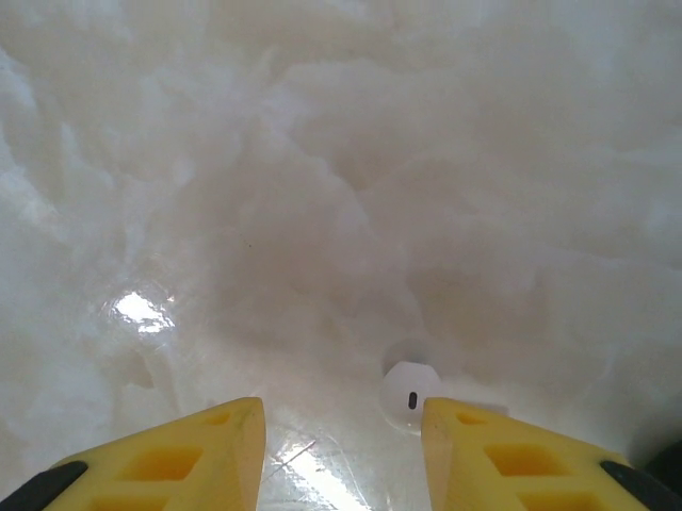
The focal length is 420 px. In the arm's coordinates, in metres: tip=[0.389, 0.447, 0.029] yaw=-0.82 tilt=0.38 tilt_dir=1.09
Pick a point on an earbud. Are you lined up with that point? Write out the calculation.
Earbud: at (410, 396)
Where the gripper would land: (351, 390)
Offset right in the image ≈ 0.015 m
Offset up in the image ≈ 0.000 m
Image right, in the arm's axes = (cos(yaw), sin(yaw)) = (cos(-0.82), sin(-0.82)) = (0.682, -0.731)
Image up, in the arm's axes = (-sin(yaw), cos(yaw)) = (0.731, 0.682)
Move = offset right × image right + offset up × image up = 0.015 × (0.682, -0.731) + 0.000 × (0.731, 0.682) = (0.010, -0.011) m
Goal = tip + move = (0.389, 0.447) + (0.010, -0.011) = (0.399, 0.436) m
Distance to move = √(0.010² + (-0.011)²) = 0.015 m
Lined up (within 0.02 m)? 0.015 < 0.02, so yes
